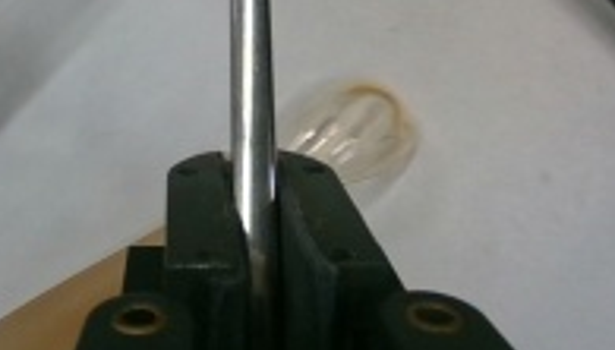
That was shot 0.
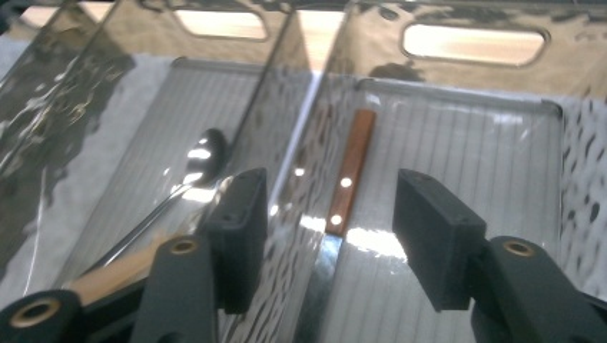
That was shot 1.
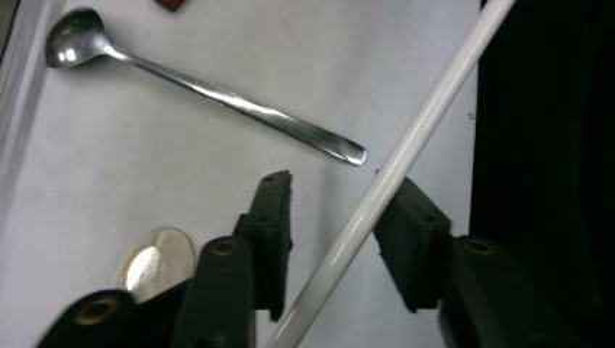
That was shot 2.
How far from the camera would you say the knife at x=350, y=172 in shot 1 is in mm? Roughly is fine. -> 220
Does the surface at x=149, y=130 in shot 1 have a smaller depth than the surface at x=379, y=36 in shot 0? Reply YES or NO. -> NO
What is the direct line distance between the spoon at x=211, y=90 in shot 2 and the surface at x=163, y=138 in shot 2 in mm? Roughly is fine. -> 34
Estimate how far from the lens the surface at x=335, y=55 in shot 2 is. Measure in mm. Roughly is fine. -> 153
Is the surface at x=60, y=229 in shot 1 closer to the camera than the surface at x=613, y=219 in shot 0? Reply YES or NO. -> NO
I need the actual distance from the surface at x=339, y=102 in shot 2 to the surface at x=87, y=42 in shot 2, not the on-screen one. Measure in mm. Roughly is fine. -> 129
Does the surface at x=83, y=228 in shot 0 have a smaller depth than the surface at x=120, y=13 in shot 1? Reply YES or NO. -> YES
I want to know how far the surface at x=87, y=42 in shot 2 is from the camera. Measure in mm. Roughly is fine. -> 156
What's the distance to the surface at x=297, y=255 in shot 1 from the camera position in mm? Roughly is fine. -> 197
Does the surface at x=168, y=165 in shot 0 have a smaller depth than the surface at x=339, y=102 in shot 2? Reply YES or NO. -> NO
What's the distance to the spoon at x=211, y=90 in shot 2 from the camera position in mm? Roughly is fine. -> 151
